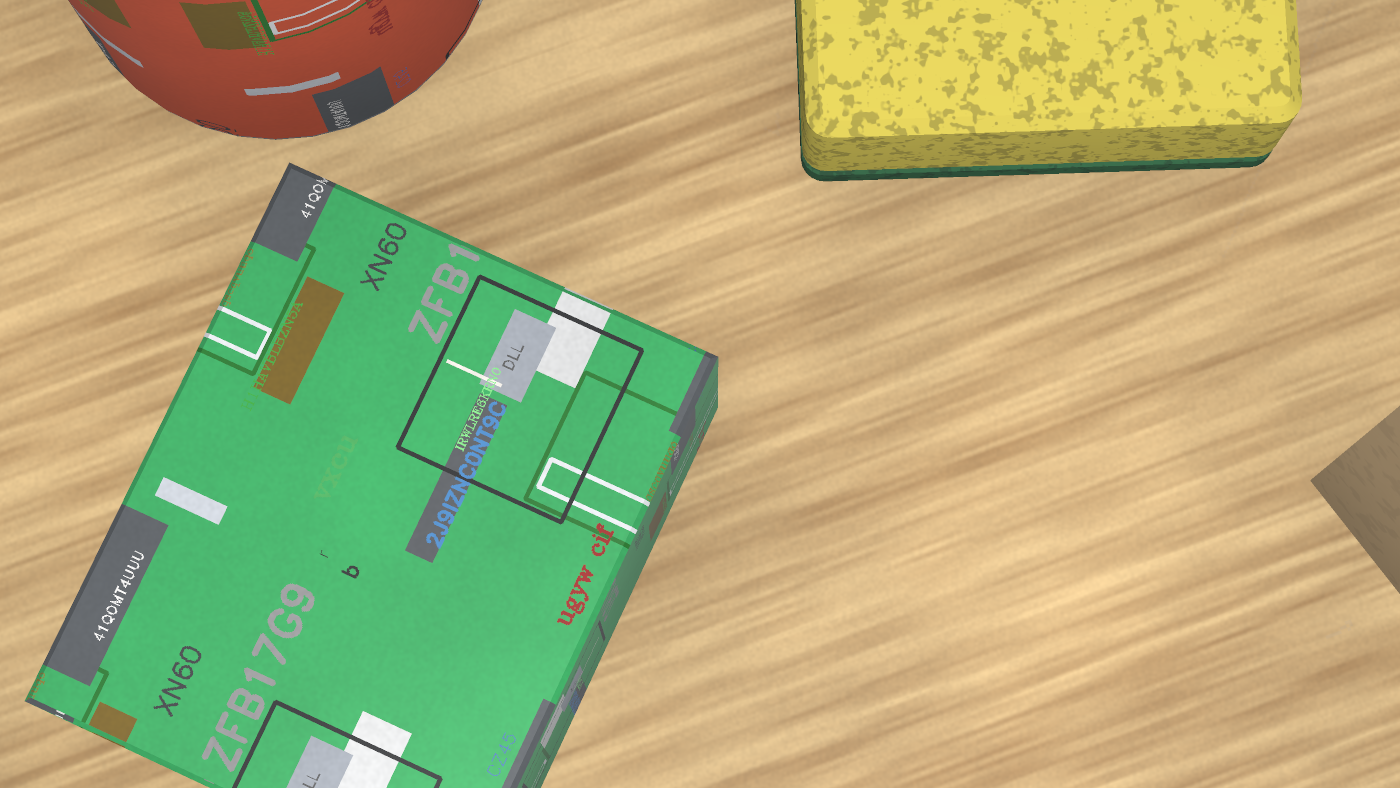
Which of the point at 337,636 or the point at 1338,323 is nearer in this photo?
the point at 337,636

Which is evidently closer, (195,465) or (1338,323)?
(195,465)

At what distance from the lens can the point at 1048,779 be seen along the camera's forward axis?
1.714ft

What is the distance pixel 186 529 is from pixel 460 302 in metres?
0.05

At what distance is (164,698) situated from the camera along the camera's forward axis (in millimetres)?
479

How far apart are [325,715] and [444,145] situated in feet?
0.34

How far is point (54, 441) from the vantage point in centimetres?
53.1

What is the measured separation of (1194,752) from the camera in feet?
1.72

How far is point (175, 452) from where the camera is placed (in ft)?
1.59

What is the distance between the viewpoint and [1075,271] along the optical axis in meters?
0.54

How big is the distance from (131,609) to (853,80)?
0.13 meters

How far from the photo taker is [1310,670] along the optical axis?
525 mm

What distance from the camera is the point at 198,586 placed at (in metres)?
0.48

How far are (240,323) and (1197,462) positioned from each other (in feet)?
0.48

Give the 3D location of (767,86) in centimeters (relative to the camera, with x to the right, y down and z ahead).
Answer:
(1.0, -4.7, 54.0)

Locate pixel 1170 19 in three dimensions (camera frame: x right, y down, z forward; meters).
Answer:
(0.068, -0.054, 0.509)

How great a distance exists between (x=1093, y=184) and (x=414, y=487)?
0.398 ft

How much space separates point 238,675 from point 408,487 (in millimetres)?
34

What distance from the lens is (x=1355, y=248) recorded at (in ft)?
1.76

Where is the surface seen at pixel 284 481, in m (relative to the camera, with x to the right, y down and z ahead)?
(-0.057, 0.012, 0.484)
